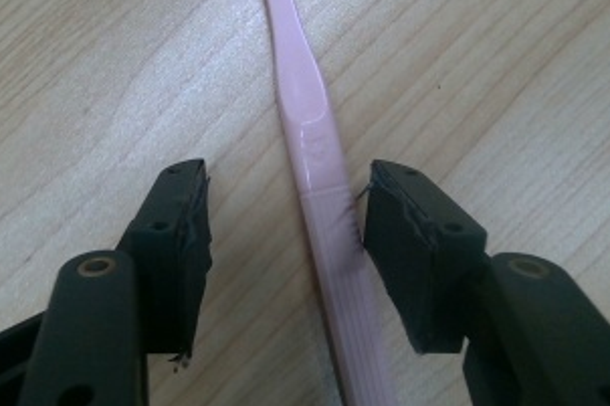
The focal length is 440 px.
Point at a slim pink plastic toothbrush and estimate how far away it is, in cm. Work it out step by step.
Pixel: (316, 148)
Edges: (303, 207), (352, 196)
Apparent size = √((352 − 303)² + (207 − 196)²) = 50 px
True size ≈ 1.3 cm
Distance = focal length × true size / apparent size = 440 × 1.3 / 50 = 11.4 cm
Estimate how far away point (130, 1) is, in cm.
10.9
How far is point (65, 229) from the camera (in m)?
0.110
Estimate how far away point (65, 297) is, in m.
0.065
